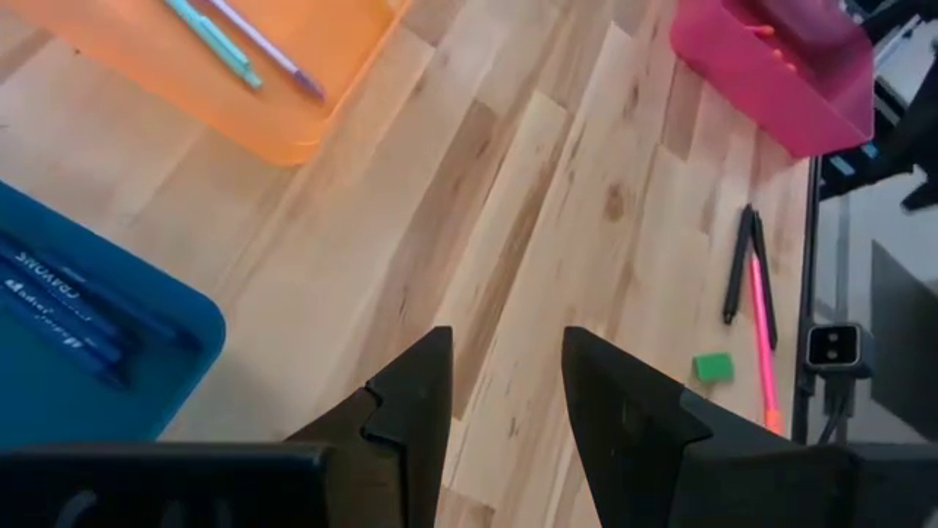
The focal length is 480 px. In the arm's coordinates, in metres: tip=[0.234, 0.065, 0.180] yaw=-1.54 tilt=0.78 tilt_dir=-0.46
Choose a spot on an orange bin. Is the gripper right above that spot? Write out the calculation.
Orange bin: pixel (330, 34)
Going straight down, the gripper lands at: (350, 397)
Offset right in the picture ≈ -0.036 m
Offset up in the picture ≈ 0.250 m
Picture right, in the arm's axes = (cos(yaw), sin(yaw)) = (cos(-1.54), sin(-1.54)) = (0.031, -1.000)
Picture up, in the arm's axes = (-sin(yaw), cos(yaw)) = (1.000, 0.031)
Move = offset right × picture right + offset up × picture up = -0.036 × (0.031, -1.000) + 0.250 × (1.000, 0.031) = (0.249, 0.044) m
New position = tip + move = (0.234, 0.065) + (0.249, 0.044) = (0.483, 0.109) m
Length of the move = √(0.249² + 0.044²) = 0.253 m
Lined up (within 0.02 m)? 0.253 ≥ 0.02, so no
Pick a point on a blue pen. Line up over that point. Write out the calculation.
Blue pen: pixel (69, 345)
Going straight down, the gripper lands at: (350, 397)
Offset right in the picture ≈ -0.137 m
Offset up in the picture ≈ 0.020 m
Picture right, in the arm's axes = (cos(yaw), sin(yaw)) = (cos(-1.54), sin(-1.54)) = (0.031, -1.000)
Picture up, in the arm's axes = (-sin(yaw), cos(yaw)) = (1.000, 0.031)
Move = offset right × picture right + offset up × picture up = -0.137 × (0.031, -1.000) + 0.020 × (1.000, 0.031) = (0.016, 0.138) m
New position = tip + move = (0.234, 0.065) + (0.016, 0.138) = (0.250, 0.203) m
Length of the move = √(0.016² + 0.138²) = 0.139 m
Already lined up (within 0.02 m)? 0.139 ≥ 0.02, so no
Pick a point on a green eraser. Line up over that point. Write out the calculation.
Green eraser: pixel (714, 364)
Going straight down, the gripper lands at: (350, 397)
Offset right in the picture ≈ 0.315 m
Offset up in the picture ≈ 0.034 m
Picture right, in the arm's axes = (cos(yaw), sin(yaw)) = (cos(-1.54), sin(-1.54)) = (0.031, -1.000)
Picture up, in the arm's axes = (-sin(yaw), cos(yaw)) = (1.000, 0.031)
Move = offset right × picture right + offset up × picture up = 0.315 × (0.031, -1.000) + 0.034 × (1.000, 0.031) = (0.044, -0.314) m
New position = tip + move = (0.234, 0.065) + (0.044, -0.314) = (0.278, -0.249) m
Length of the move = √(0.044² + (-0.314)²) = 0.317 m
Already lined up (within 0.02 m)? 0.317 ≥ 0.02, so no
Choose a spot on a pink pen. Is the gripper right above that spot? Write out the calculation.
Pink pen: pixel (767, 368)
Going straight down, the gripper lands at: (350, 397)
Offset right in the picture ≈ 0.386 m
Offset up in the picture ≈ 0.034 m
Picture right, in the arm's axes = (cos(yaw), sin(yaw)) = (cos(-1.54), sin(-1.54)) = (0.031, -1.000)
Picture up, in the arm's axes = (-sin(yaw), cos(yaw)) = (1.000, 0.031)
Move = offset right × picture right + offset up × picture up = 0.386 × (0.031, -1.000) + 0.034 × (1.000, 0.031) = (0.046, -0.385) m
New position = tip + move = (0.234, 0.065) + (0.046, -0.385) = (0.280, -0.320) m
Length of the move = √(0.046² + (-0.385)²) = 0.388 m
Lined up (within 0.02 m)? 0.388 ≥ 0.02, so no
